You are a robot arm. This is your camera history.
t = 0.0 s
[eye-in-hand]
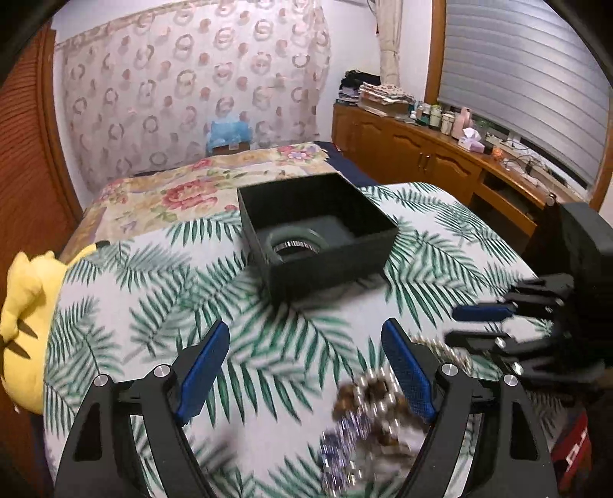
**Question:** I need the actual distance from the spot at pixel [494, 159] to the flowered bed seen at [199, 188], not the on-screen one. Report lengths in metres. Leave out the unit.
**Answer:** 1.643

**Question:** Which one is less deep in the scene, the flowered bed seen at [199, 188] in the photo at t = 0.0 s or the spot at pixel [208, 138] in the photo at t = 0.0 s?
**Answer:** flowered bed seen at [199, 188] in the photo at t = 0.0 s

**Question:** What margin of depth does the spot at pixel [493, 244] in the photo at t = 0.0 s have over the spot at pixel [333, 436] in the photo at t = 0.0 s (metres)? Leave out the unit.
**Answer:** 0.176

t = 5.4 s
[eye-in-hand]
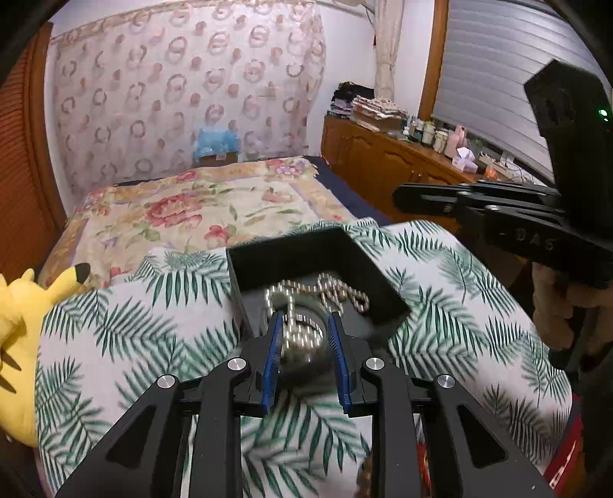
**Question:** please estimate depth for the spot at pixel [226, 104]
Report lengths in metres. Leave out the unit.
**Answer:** 1.496

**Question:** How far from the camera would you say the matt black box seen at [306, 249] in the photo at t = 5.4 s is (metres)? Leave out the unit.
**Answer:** 0.254

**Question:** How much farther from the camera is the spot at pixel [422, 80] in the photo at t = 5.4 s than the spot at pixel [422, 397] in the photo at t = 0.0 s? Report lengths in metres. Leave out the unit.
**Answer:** 1.224

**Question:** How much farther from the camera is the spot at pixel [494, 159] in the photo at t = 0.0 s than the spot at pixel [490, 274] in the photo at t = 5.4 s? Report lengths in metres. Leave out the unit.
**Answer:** 0.663

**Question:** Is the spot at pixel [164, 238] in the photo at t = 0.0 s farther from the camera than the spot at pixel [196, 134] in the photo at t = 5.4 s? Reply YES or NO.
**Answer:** NO

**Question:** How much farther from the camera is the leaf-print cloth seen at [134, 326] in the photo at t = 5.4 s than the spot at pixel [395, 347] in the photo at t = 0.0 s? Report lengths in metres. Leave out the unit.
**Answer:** 0.099

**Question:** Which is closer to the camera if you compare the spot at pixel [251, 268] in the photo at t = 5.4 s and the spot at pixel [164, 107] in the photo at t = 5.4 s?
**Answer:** spot at pixel [251, 268] in the photo at t = 5.4 s

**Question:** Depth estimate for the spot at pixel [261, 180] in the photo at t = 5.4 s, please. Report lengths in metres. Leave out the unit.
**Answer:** 1.129

